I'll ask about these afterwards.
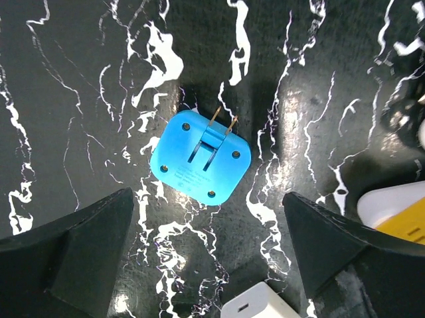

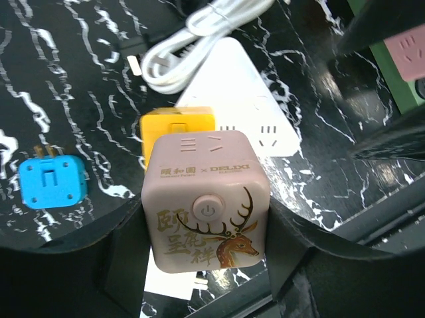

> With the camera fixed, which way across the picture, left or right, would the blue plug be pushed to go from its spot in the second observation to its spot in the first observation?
right
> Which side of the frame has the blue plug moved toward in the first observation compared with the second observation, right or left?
right
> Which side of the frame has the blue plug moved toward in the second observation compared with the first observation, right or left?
left
